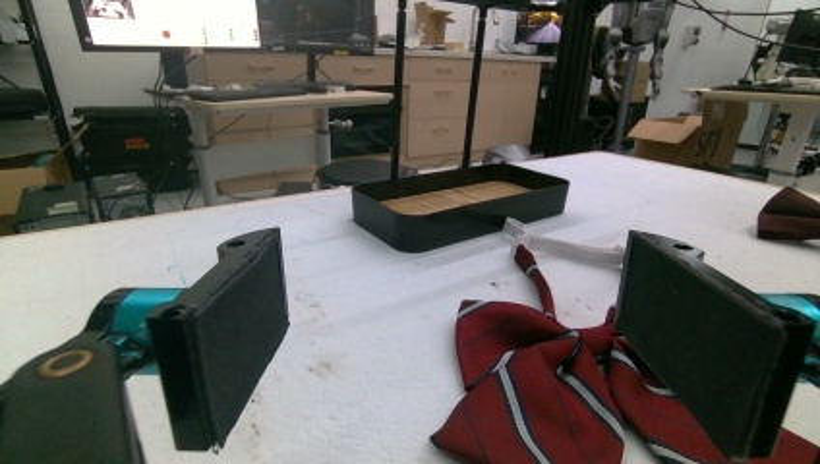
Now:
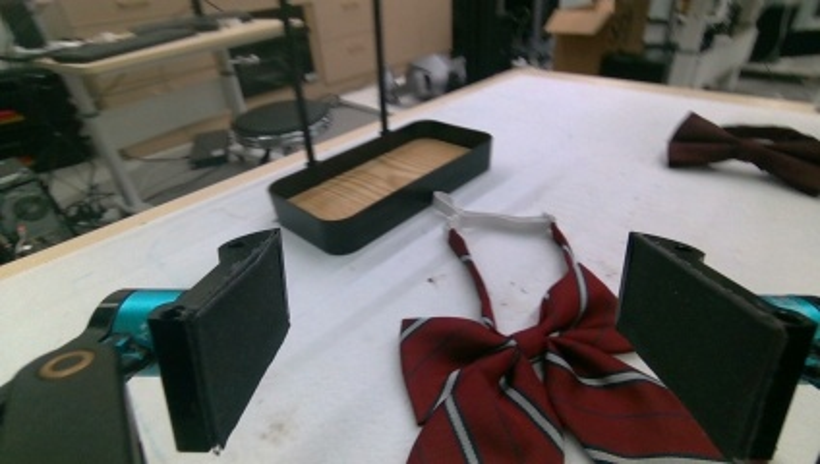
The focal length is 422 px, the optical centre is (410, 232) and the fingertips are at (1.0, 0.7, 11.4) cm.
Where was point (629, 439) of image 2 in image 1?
[699, 446]
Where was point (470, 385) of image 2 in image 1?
[526, 362]
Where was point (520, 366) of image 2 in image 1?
[581, 356]
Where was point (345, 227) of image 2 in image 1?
[416, 231]
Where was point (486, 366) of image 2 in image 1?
[544, 348]
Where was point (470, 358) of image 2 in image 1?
[529, 343]
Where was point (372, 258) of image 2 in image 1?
[437, 259]
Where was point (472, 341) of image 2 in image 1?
[532, 325]
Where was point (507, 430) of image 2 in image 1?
[562, 408]
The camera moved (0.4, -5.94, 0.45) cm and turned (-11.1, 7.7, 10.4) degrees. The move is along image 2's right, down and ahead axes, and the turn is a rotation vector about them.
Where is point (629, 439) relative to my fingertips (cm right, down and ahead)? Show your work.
Match in image 1: (699, 446)
Lens distortion: small
Corrected for the turn = (699, 446) rotated by (11.1, -7.7, -10.4) degrees = (630, 298)
Disparity in y = 298 - 439 = -141 px
Pixels from centre = 298 - 232 = 66 px
Depth = (focal length × move down - pixels from centre × move ahead) / disparity = (422 × (-5.94) - 66 × 0.45) / (-141) = (-2506.68 - 29.7) / (-141) = -2536.38 / (-141) = 18.0 cm
Right of the camera ≈ 9.5 cm
Down from the camera ≈ 9.0 cm
From the fingertips = (right, down, depth) - fingertips = (9.5, 9.0, 18.0) - (1.0, 0.7, 11.4) = (8.5, 8.3, 6.6) cm
Between the fingers? no
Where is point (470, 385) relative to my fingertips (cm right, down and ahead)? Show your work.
Match in image 1: (526, 362)
Lens distortion: small
Corrected for the turn = (526, 362) rotated by (11.1, -7.7, -10.4) degrees = (477, 258)
Disparity in y = 258 - 385 = -127 px
Pixels from centre = 258 - 232 = 26 px
Depth = (focal length × move down - pixels from centre × move ahead) / disparity = (422 × (-5.94) - 26 × 0.45) / (-127) = (-2506.68 - 11.7) / (-127) = -2518.38 / (-127) = 19.8 cm
Right of the camera = (x - centre x) × depth / focal length = (470 - 410) × 19.8 / 422 = 2.8 cm
Down from the camera = (y - centre y) × depth / focal length = (385 - 232) × 19.8 / 422 = 7.2 cm
From the fingertips = (right, down, depth) - fingertips = (2.8, 7.2, 19.8) - (1.0, 0.7, 11.4) = (1.8, 6.5, 8.4) cm
Between the fingers? no
